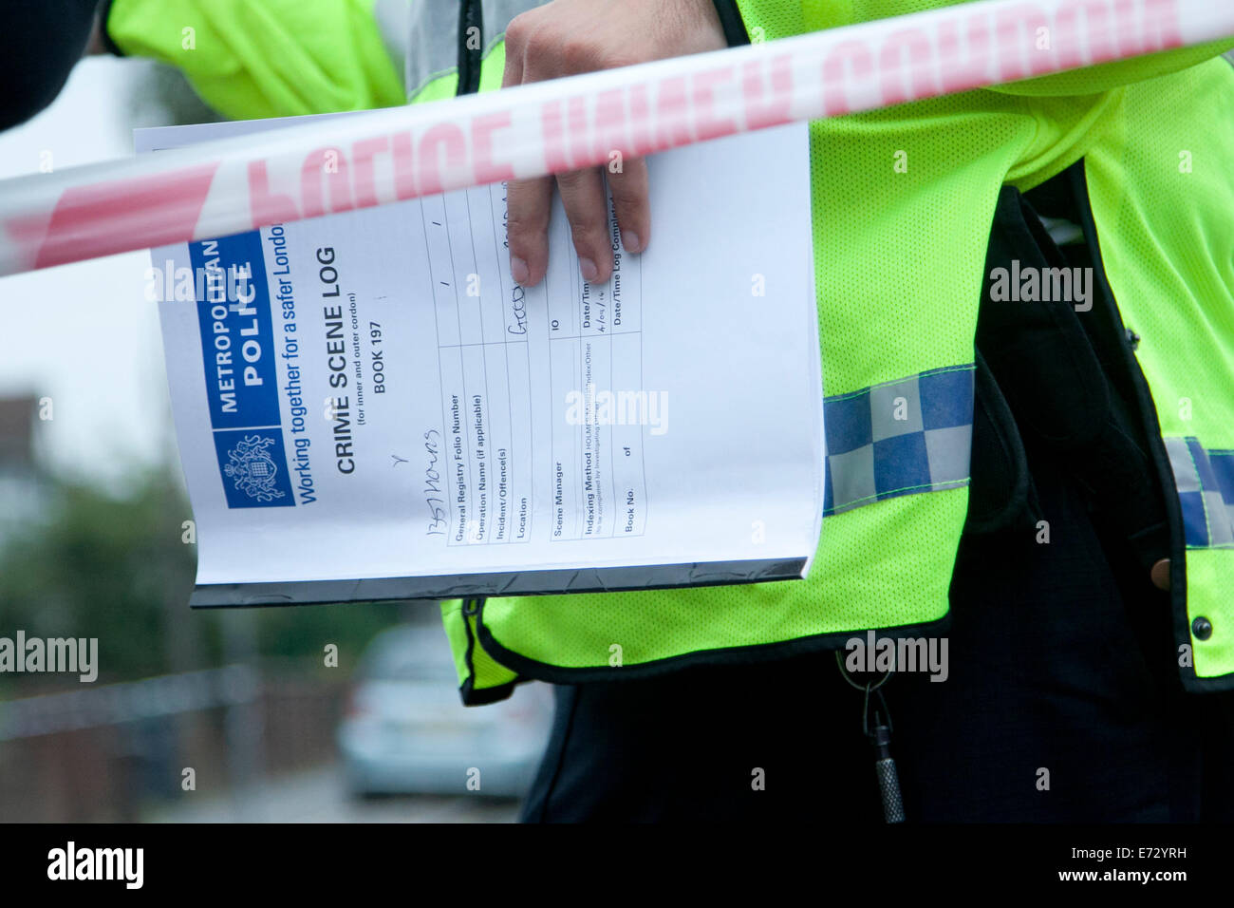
Measure the width of the white paper page at (504, 393) from the image.
I'd estimate 184 mm.
What's your best estimate of how long the white paper page at (504, 393) is?
I'd say 293 mm.
